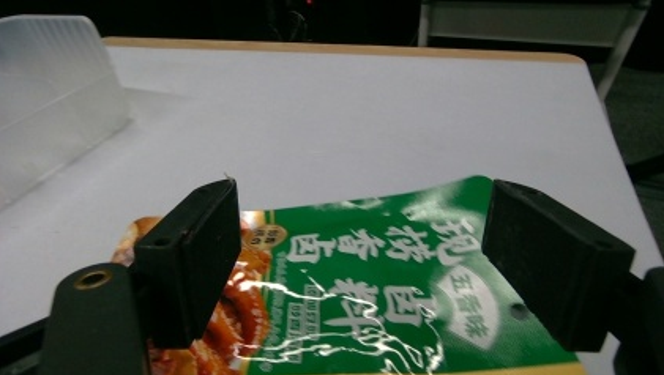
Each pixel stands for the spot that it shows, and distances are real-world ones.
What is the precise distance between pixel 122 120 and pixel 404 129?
0.884 ft

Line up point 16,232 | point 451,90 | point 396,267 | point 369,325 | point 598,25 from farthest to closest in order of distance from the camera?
point 598,25 > point 451,90 > point 16,232 > point 396,267 > point 369,325

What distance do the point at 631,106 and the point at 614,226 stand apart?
5.513 feet

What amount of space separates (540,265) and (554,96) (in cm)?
28.2

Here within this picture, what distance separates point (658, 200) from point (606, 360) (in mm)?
1267

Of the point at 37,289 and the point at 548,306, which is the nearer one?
the point at 548,306

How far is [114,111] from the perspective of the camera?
1.053ft

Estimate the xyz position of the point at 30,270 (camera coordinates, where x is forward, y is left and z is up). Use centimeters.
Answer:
(21.3, 18.8, -5.2)

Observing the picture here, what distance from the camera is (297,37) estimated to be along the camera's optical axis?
1.870 meters

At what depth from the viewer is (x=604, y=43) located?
1329 mm

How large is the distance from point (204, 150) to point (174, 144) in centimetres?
3.5

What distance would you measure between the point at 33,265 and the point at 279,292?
0.559ft

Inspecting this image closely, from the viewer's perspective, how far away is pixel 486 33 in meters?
1.457

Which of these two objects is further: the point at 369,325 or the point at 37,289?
the point at 37,289

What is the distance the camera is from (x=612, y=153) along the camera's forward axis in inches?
9.35

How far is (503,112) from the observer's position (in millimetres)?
289

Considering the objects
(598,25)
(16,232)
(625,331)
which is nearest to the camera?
(625,331)

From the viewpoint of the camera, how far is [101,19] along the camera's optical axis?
1.286 meters

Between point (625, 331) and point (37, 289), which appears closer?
point (625, 331)

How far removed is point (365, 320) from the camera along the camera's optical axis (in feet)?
0.502

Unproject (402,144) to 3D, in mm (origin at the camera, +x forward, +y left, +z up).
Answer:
(270, -56, 34)

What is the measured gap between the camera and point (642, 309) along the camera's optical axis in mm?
60

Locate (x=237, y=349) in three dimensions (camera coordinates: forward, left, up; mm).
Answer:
(150, 42, -71)
